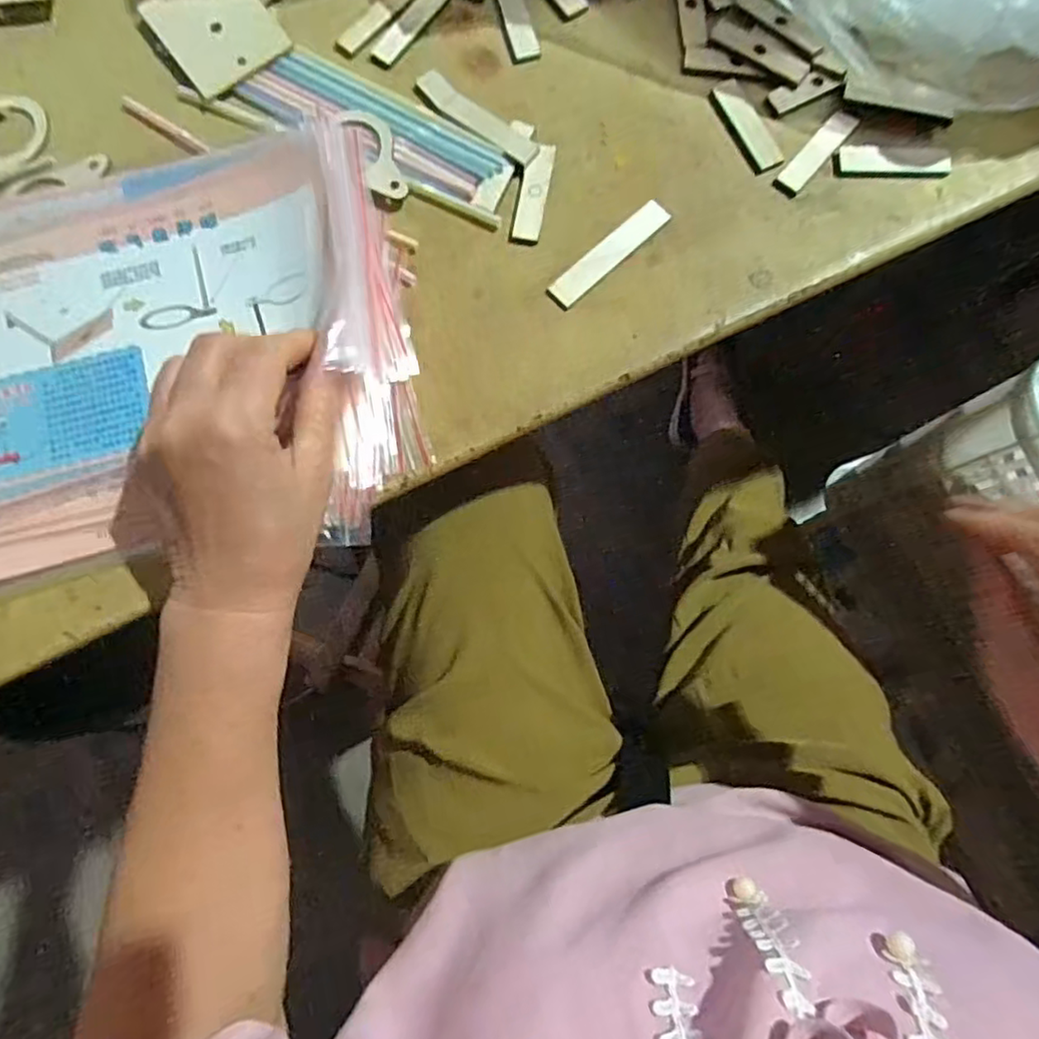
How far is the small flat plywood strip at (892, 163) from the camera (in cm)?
35.5
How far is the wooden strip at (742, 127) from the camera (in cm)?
36.3
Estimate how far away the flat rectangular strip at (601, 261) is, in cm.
35.4
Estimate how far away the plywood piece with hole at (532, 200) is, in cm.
36.1
